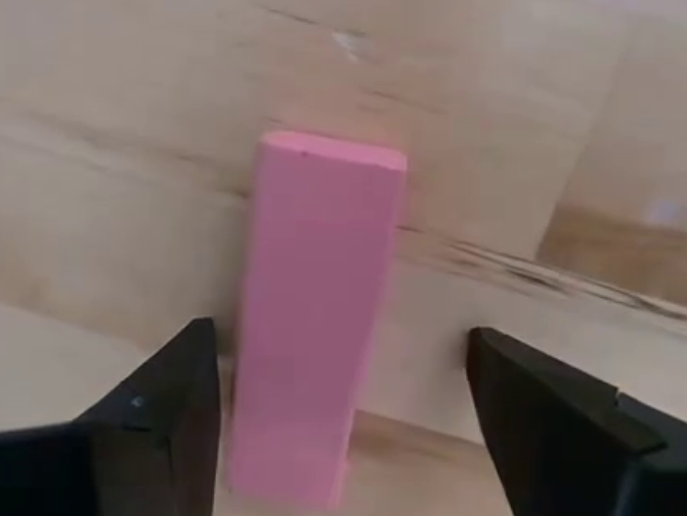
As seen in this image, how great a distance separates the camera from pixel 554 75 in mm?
88

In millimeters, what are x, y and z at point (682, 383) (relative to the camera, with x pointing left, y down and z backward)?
(-68, 25, -108)

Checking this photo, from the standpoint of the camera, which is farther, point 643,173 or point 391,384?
point 391,384

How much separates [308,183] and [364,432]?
0.061 meters

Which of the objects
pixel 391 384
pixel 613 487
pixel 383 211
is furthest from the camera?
pixel 391 384

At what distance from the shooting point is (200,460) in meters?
0.080

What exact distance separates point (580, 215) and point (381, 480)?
2.88 inches

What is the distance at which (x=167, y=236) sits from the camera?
0.104 meters

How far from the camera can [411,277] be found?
0.339 ft

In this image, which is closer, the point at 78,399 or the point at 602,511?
the point at 602,511

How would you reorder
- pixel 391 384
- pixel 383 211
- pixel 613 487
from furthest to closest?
1. pixel 391 384
2. pixel 383 211
3. pixel 613 487

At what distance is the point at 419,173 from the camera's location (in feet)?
0.313

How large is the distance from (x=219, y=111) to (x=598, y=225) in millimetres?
71

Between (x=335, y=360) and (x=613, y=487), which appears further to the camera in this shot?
(x=335, y=360)

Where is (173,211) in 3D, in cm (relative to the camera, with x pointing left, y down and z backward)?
(3.2, -0.9, -10.2)

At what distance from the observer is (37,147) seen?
9.8 centimetres

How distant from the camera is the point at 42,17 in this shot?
90mm

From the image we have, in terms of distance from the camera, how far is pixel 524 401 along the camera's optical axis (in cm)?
8.4

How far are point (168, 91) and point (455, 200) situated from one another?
54 millimetres

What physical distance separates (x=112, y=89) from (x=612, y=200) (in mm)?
90

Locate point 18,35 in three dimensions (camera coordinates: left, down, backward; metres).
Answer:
(0.057, -0.039, -0.091)

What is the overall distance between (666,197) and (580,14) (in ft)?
0.115

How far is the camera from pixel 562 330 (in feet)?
0.346
